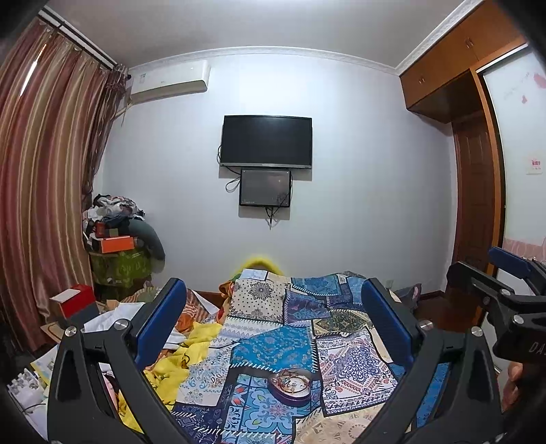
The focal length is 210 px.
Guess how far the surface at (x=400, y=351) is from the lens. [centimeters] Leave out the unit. 6.9
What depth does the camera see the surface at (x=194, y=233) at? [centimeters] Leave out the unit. 170.8
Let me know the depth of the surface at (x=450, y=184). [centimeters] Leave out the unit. 169.1
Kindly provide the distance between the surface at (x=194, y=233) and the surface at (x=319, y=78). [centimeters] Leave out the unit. 182.0
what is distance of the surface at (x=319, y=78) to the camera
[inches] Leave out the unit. 63.7
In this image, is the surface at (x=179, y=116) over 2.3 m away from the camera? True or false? false
